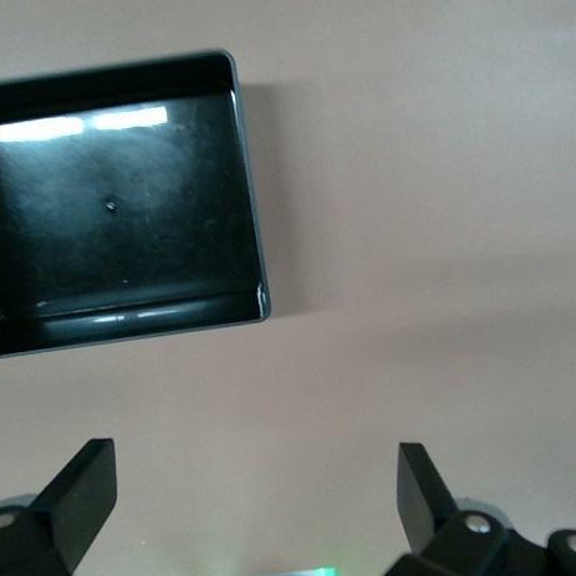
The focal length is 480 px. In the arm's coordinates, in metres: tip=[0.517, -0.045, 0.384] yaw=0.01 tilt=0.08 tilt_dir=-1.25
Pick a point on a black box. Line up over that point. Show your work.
Black box: pixel (105, 203)
Where the gripper would land: (271, 266)
Gap right in the image ~ -0.179 m
Gap up in the image ~ 0.072 m
Image right, in the arm's axes = (cos(yaw), sin(yaw)) = (cos(0.01), sin(0.01)) = (1.000, 0.010)
Image up, in the arm's axes = (-sin(yaw), cos(yaw)) = (-0.010, 1.000)
Move = gap right * image right + gap up * image up = -0.179 * (1.000, 0.010) + 0.072 * (-0.010, 1.000) = (-0.180, 0.070) m
Goal = tip + move = (0.517, -0.045) + (-0.180, 0.070) = (0.337, 0.025) m
Length of the move = sqrt((-0.180)**2 + 0.070**2) = 0.193 m
Lined up to begin with (within 0.02 m)? 0.193 >= 0.02, so no
